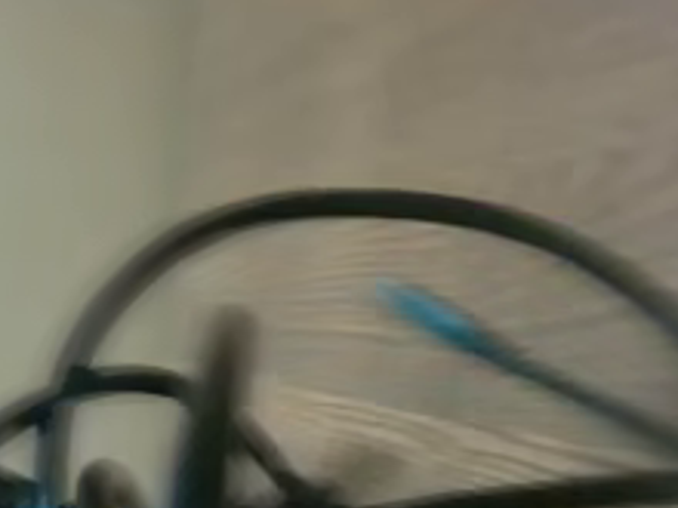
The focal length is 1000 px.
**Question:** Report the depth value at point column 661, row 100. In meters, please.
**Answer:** 0.419 meters.

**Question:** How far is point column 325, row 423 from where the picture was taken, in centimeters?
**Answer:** 64.3 centimeters.

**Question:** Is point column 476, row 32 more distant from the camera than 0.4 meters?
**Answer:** Yes.

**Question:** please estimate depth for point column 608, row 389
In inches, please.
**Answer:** 16.6 inches.

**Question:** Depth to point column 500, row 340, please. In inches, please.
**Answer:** 19.3 inches.

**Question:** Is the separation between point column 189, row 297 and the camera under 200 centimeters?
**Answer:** Yes.

